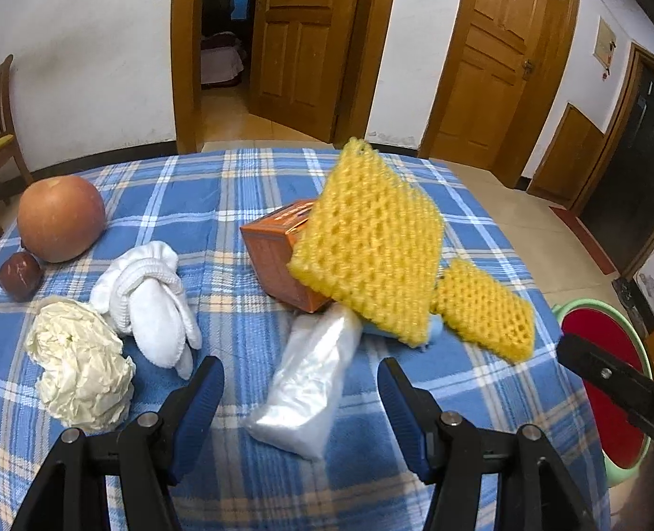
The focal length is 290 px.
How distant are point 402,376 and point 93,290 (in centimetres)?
15.3

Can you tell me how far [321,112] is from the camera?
1.598 metres

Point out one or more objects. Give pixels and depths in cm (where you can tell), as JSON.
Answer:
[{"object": "large yellow foam net", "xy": [369, 267]}, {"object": "smaller yellow net", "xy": [485, 309]}, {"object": "clear plastic wrapper", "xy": [308, 390]}, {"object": "apple", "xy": [60, 218], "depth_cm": 13.3}, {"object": "small dark fruit", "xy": [19, 276]}, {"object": "orange box", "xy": [277, 248], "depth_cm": 13.5}]

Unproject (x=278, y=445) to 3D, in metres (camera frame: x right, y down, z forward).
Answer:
(-0.020, 0.076, 0.105)

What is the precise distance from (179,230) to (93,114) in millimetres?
1505

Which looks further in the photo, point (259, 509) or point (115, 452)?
point (259, 509)

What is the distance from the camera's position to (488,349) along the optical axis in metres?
0.169

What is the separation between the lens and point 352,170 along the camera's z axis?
128mm

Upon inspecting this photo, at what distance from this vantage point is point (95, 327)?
0.315 feet

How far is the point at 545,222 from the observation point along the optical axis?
166.1 centimetres

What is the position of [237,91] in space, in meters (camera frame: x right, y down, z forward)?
(-0.853, -1.782, 2.455)

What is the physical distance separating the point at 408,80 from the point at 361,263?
1536mm

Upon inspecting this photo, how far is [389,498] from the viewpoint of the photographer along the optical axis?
0.102m

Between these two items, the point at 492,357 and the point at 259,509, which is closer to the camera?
the point at 259,509

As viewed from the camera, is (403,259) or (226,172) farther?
(226,172)

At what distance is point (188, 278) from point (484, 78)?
6.940 feet

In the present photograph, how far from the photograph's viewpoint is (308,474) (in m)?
0.106

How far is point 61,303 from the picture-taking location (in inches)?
3.61
